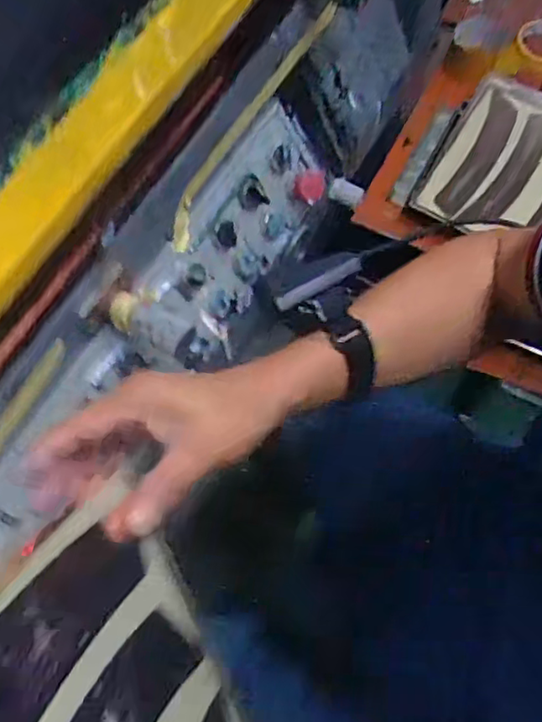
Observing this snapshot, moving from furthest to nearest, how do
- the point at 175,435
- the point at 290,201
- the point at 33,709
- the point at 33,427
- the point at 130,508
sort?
1. the point at 290,201
2. the point at 33,427
3. the point at 175,435
4. the point at 130,508
5. the point at 33,709

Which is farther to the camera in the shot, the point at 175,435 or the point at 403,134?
the point at 403,134

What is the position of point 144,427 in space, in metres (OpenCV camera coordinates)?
(-0.071, 0.037, 0.357)

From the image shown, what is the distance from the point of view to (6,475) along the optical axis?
1.865ft

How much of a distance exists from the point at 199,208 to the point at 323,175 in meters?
0.190

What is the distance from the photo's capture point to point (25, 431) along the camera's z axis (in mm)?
573

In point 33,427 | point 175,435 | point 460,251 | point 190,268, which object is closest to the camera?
point 175,435

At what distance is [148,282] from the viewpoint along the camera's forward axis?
0.634m

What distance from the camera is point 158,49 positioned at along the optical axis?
0.458m

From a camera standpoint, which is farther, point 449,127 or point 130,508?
point 449,127

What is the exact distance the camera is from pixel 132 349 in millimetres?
637

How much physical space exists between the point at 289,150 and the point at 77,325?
319 mm

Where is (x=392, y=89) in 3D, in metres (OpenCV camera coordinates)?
(0.156, -0.349, 0.836)

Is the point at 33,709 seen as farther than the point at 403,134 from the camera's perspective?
No

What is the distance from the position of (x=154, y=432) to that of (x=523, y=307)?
0.264 m

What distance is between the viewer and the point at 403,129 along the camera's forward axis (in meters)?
0.935

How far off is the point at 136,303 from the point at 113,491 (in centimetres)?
28.2

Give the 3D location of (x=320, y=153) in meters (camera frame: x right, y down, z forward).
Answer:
(0.060, -0.249, 0.778)

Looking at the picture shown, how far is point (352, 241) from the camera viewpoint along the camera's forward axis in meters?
0.835

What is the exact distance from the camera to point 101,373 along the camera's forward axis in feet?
2.037

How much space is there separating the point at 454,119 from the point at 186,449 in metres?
0.758

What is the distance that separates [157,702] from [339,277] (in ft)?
0.887

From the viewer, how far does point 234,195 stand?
0.693m
